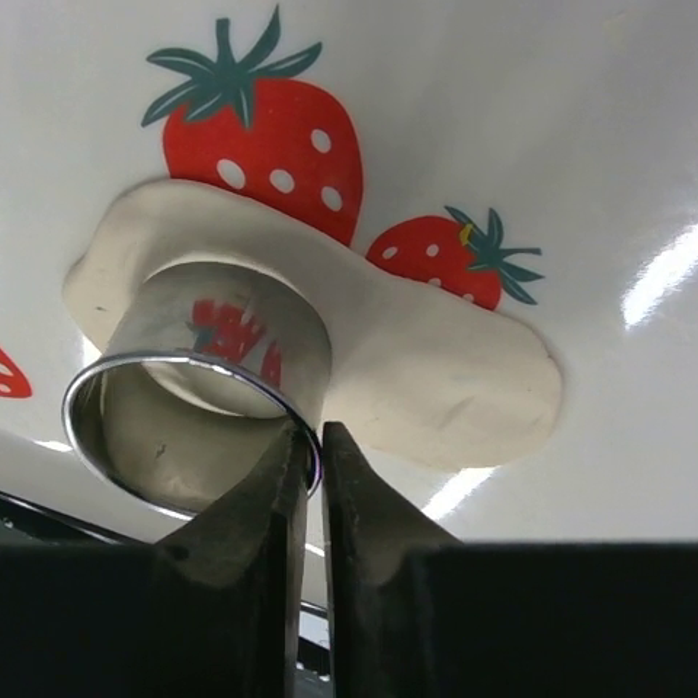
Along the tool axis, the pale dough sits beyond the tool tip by 17 mm.
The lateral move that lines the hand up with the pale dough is 33 mm to the right.
